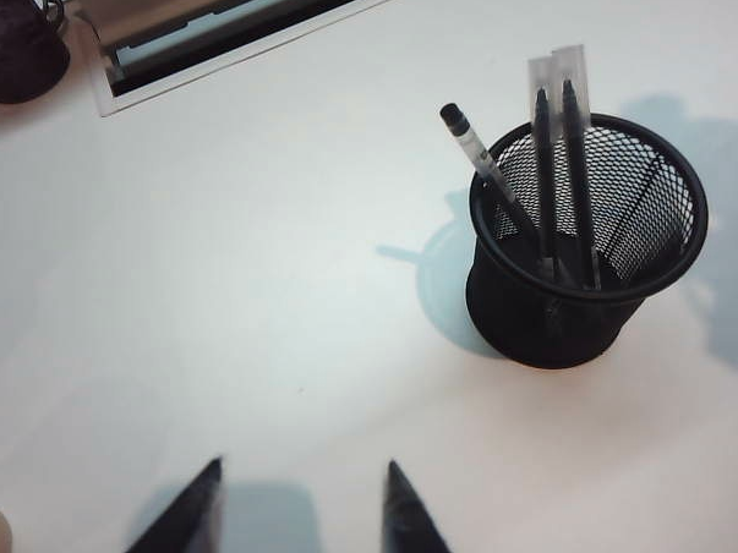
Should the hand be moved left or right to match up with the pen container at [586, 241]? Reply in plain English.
The side of the gripper that the pen container at [586, 241] is on is the right.
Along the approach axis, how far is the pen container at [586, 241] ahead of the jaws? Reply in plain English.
The forward offset of the pen container at [586, 241] from the gripper's fingertips along the gripper's axis is 159 millimeters.
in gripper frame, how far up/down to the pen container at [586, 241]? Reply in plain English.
For the arm to point straight at the pen container at [586, 241], its up/down shift in the end effector's frame is 34 millimeters down.
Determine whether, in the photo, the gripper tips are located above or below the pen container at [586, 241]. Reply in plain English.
The gripper tips appear below the pen container at [586, 241] in the photo.
